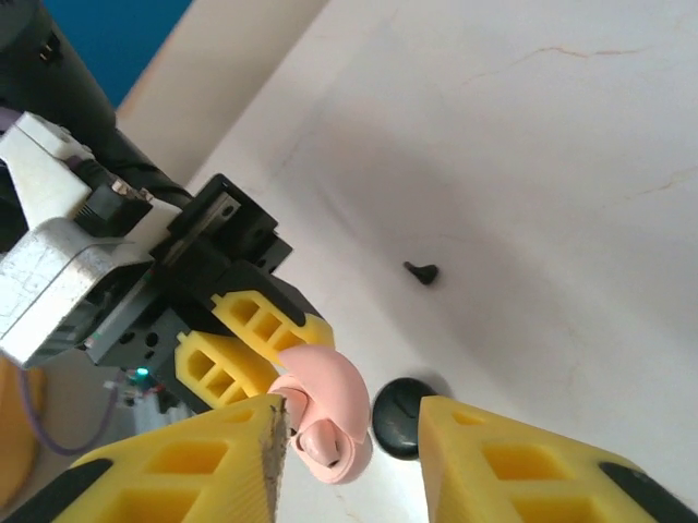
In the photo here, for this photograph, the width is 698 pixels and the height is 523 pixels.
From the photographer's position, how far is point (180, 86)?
0.660 m

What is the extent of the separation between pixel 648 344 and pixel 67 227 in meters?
0.255

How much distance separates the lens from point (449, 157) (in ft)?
1.146

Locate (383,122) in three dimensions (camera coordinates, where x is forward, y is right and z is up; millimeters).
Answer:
(426, 38, 137)

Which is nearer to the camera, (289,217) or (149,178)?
(149,178)

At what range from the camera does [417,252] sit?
33.0 cm

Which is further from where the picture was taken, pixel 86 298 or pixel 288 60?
pixel 288 60

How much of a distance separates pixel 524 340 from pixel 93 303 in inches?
8.76

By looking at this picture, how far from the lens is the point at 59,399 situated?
66.0 cm

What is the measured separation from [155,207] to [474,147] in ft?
0.831

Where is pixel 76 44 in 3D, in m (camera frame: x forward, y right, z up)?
(0.575, -0.365, 0.293)

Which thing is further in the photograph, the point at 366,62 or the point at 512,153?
the point at 366,62

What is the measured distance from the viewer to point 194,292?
0.178 meters

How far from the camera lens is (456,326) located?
284 mm

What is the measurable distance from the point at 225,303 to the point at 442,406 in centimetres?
11.7

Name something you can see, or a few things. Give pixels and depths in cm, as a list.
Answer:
- case (327, 420): 14.9 cm

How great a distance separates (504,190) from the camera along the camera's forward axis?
0.304 metres

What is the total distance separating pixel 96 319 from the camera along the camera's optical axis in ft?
0.568
